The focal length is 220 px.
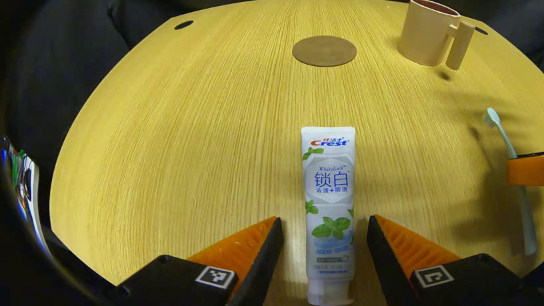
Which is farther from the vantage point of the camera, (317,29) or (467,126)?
(317,29)

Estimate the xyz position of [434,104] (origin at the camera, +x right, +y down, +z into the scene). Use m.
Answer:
(0.173, -0.059, 0.173)

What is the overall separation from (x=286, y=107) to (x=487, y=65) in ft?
1.21

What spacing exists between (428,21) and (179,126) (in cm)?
32.6

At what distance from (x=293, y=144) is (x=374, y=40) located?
24.0 centimetres

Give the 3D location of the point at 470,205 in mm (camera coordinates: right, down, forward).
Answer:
(161, 59, 115)

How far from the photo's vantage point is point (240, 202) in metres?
0.16

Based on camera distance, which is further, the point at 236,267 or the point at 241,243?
the point at 241,243

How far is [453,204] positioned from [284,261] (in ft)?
0.47

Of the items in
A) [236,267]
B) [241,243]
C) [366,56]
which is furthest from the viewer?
[366,56]

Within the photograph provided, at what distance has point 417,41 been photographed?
18.8cm

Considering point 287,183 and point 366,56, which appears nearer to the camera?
point 287,183

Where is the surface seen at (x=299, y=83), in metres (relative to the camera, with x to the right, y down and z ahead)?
(0.028, -0.087, 0.220)

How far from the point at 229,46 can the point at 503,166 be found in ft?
1.37

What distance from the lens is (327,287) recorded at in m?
0.11

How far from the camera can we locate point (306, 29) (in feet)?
0.96

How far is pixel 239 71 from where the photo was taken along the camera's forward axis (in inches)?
9.85

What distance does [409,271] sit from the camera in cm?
6.8

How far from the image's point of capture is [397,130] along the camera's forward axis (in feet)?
0.55

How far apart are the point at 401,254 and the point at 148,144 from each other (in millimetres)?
253

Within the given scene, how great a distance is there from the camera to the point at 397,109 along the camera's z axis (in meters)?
0.18

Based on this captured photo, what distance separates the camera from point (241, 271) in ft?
0.29

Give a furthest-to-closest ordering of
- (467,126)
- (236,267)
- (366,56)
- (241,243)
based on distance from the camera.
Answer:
1. (366,56)
2. (467,126)
3. (241,243)
4. (236,267)
